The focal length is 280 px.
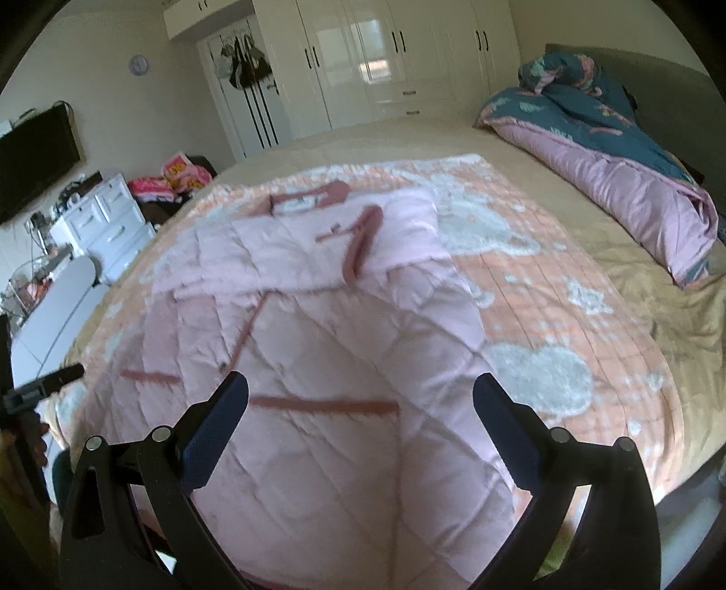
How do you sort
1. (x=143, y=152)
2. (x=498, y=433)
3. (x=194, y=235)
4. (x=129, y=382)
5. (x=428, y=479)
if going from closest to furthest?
(x=498, y=433) < (x=428, y=479) < (x=129, y=382) < (x=194, y=235) < (x=143, y=152)

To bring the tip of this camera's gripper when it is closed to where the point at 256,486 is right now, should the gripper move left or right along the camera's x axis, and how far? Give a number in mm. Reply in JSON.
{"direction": "left", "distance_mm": 85}

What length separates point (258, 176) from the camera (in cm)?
98.5

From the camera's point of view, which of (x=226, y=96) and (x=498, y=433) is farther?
(x=226, y=96)

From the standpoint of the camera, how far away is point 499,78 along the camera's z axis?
177.1 cm

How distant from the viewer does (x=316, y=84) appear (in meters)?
2.010

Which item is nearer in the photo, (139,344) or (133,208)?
(139,344)

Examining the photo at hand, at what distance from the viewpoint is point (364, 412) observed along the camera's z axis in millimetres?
216

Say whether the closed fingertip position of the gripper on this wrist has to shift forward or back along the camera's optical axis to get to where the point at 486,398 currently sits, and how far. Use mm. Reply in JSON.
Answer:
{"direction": "back", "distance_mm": 37}

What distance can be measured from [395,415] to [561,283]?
273 millimetres

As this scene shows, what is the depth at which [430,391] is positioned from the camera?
211 mm

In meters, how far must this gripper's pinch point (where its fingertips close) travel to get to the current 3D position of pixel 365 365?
0.126

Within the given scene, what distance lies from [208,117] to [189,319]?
3.338 metres

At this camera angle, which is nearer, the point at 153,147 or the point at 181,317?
the point at 181,317

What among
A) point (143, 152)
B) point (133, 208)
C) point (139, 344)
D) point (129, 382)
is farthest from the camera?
point (143, 152)

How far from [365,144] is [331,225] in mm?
841

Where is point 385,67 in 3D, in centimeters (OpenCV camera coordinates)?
(21.6, -208.8, 187.1)

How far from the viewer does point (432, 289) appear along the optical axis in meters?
0.297

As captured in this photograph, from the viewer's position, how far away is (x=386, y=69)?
188.5 centimetres

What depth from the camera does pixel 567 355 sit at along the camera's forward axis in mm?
222

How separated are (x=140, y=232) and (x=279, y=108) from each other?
2.191 metres

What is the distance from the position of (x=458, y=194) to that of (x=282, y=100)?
251.9cm

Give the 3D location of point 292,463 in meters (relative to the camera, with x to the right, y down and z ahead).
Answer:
(-0.054, 0.131, 0.189)

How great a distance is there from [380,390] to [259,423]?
0.371ft

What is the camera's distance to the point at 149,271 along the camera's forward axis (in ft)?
1.917

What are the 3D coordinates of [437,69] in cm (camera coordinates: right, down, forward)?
(69.8, -209.0, 182.8)

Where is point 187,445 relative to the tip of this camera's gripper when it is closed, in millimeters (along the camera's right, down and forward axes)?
(-51, 5, -69)
